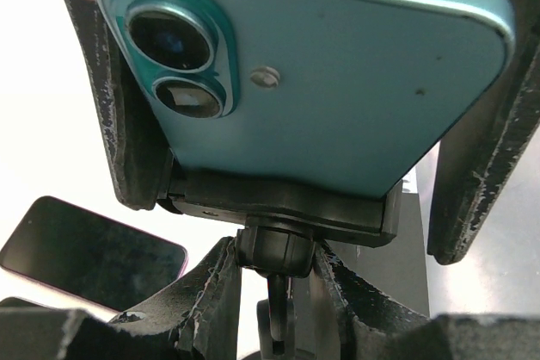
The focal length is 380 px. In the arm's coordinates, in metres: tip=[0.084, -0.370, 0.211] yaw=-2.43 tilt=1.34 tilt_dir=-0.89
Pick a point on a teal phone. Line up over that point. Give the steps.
Teal phone: at (307, 84)
Spot straight below the gripper: (277, 247)
Offset right in the picture: about -0.004 m
Offset up in the picture: about 0.003 m
Picture right, in the arm's axes = (cos(yaw), sin(yaw)) = (cos(-2.43), sin(-2.43)) = (-0.757, -0.653)
Picture up, in the arm's axes = (-sin(yaw), cos(yaw)) = (0.653, -0.757)
Move = offset right * picture right + offset up * picture up = -0.004 * (-0.757, -0.653) + 0.003 * (0.653, -0.757) = (0.005, 0.000) m
Target = tip + move = (0.084, -0.370) + (0.005, 0.000) = (0.089, -0.370) m
Distance to move = sqrt(0.005^2 + 0.000^2) = 0.005 m
Lined up before the move (within 0.02 m)? 0.005 < 0.02, so yes
